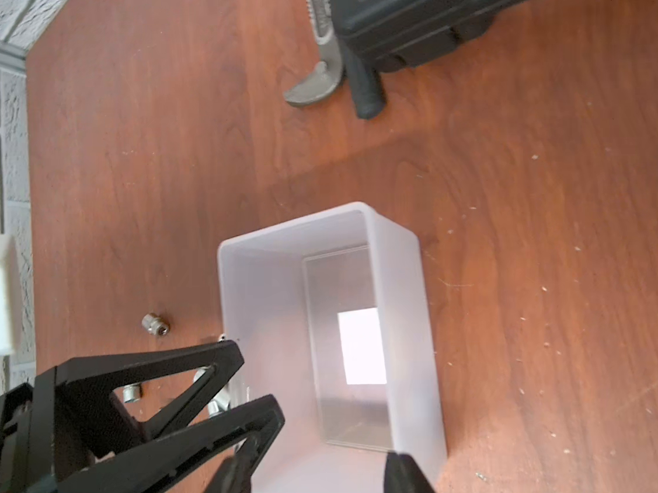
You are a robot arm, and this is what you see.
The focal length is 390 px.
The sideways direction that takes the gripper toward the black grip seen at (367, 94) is right.
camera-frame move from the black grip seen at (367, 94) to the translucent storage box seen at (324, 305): 3 centimetres to the left, 13 centimetres down and 3 centimetres forward
